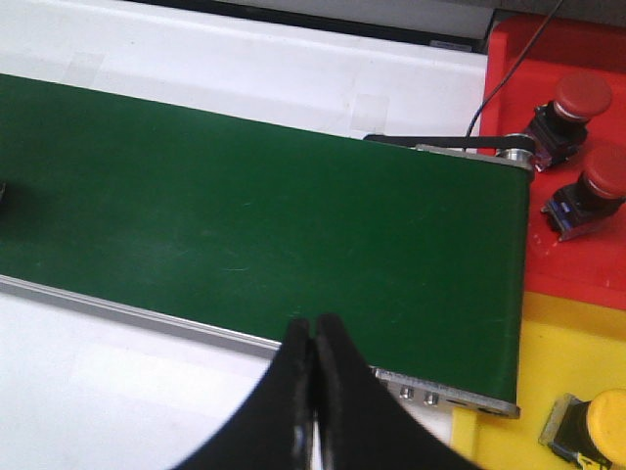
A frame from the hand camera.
### Is the red button @ (583, 93) too wide to be grasped by fingers that can open only to 5 cm?
a. Yes
b. No
b

### On the screen, which way vertically is the red button @ (583, 93) from the yellow button @ (607, 408)? Up or down?
a. up
b. down
a

### can you tell me if the red button @ (583, 93) is down or up from the red tray @ (583, 268) in the picture?
a. up
b. down
a

### Must the yellow button @ (607, 408) go left or right to be in the horizontal centre of the picture?
a. right
b. left
b

### Would moving the red button @ (583, 93) left or right bring it to the horizontal centre of the image?
a. right
b. left
b

